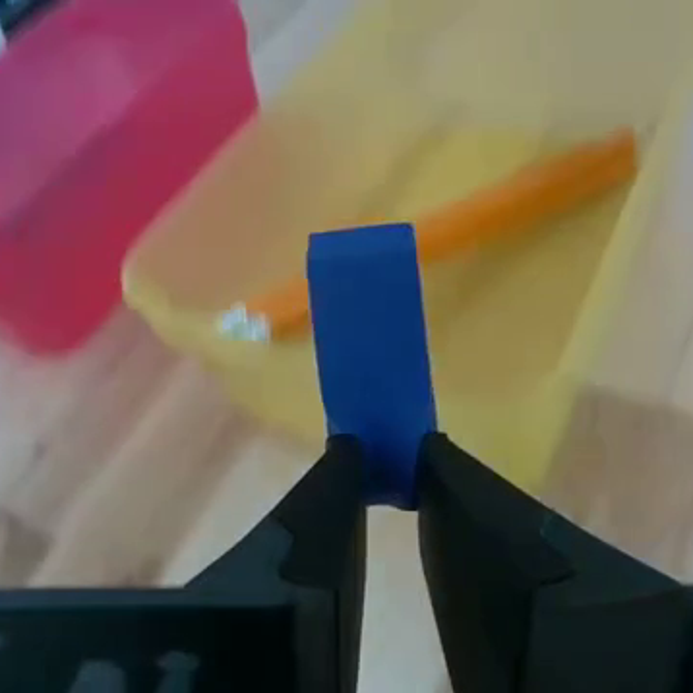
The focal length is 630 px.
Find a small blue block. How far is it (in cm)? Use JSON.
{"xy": [368, 320], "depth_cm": 10.2}
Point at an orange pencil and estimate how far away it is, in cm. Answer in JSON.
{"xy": [583, 173], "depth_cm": 23.3}
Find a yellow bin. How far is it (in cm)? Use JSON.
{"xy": [453, 86], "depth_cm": 28.2}
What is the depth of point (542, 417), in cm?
19.5
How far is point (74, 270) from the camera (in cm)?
25.0
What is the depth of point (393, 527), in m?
0.186
